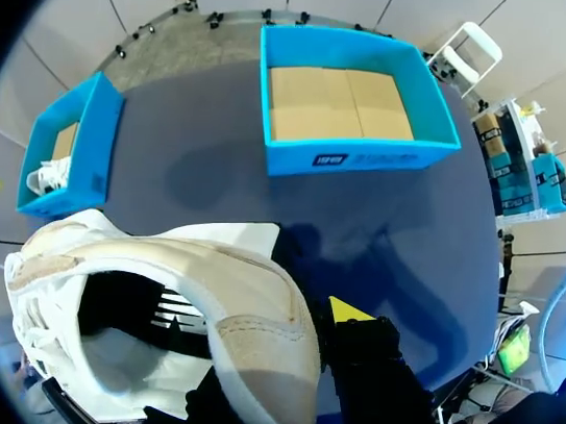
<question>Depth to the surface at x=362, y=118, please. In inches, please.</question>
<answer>The camera is 17.9 in from the surface at x=362, y=118.</answer>
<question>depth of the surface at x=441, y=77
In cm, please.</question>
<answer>Depth: 147.6 cm.</answer>
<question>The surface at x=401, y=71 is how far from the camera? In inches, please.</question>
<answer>Roughly 17.1 in.</answer>
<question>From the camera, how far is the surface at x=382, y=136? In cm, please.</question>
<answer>It's about 45.1 cm away.</answer>
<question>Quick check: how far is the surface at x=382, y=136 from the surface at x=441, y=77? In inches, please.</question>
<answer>I'd say 81.6 in.</answer>
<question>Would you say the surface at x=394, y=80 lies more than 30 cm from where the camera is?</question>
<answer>Yes</answer>
